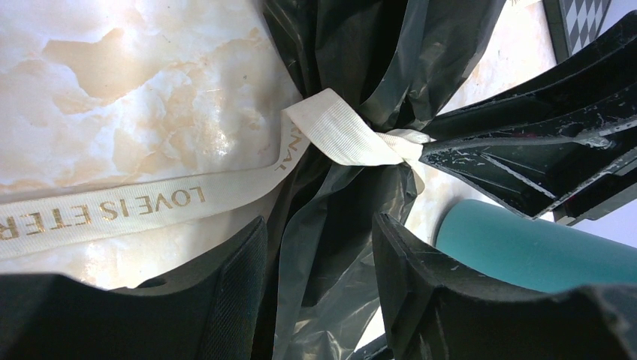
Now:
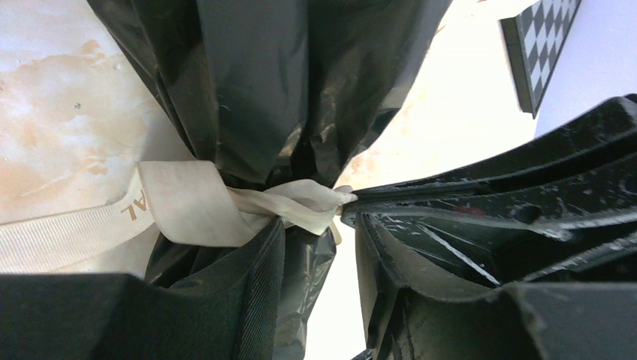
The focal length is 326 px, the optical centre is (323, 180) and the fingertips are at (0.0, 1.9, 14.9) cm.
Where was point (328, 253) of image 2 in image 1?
[413, 194]
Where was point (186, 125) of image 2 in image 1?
[324, 82]
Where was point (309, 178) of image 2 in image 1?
[411, 128]
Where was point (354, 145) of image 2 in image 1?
[444, 99]
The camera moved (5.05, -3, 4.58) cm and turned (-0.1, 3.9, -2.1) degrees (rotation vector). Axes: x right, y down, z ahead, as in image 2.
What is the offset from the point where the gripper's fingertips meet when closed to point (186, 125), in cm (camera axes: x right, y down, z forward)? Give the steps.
Match in image 1: (324, 82)
Lens distortion: small
Without the rotation = (324, 82) rotated by (0.1, -3.9, 2.1) degrees = (305, 81)
Parallax in x = 305 - 186 = 119 px
Pixels from centre = 305 - 323 = -18 px
Depth = (focal length · move right - pixels from centre · move ahead) / parallax = (326 · 5.05 - (-18) · 4.58) / 119 = (1646.3 - (-82.44)) / 119 = 1728.74 / 119 = 14.5 cm
Right of the camera = (x - centre x) · depth / focal length = (186 - 323) · 14.5 / 326 = -6.1 cm
Down from the camera = (y - centre y) · depth / focal length = (125 - 180) · 14.5 / 326 = -2.4 cm
Offset = (right, down, depth) - fingertips = (-6.1, -2.4, 14.5) - (0.0, 1.9, 14.9) = (-6.1, -4.3, -0.4) cm
Would closing now pinch that exact spot? no
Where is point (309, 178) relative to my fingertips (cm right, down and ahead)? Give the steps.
Match in image 1: (411, 128)
Lens distortion: small
Without the rotation = (411, 128) rotated by (0.1, -3.9, 2.1) degrees = (389, 131)
Parallax in x = 389 - 309 = 80 px
Pixels from centre = 389 - 323 = 66 px
Depth = (focal length · move right - pixels from centre · move ahead) / parallax = (326 · 5.05 - 66 · 4.58) / 80 = (1646.3 - 302.28) / 80 = 1344.02 / 80 = 16.8 cm
Right of the camera = (x - centre x) · depth / focal length = (309 - 323) · 16.8 / 326 = -0.7 cm
Down from the camera = (y - centre y) · depth / focal length = (178 - 180) · 16.8 / 326 = -0.1 cm
Offset = (right, down, depth) - fingertips = (-0.7, -0.1, 16.8) - (0.0, 1.9, 14.9) = (-0.7, -2.0, 1.9) cm
Would closing now pinch that exact spot? no
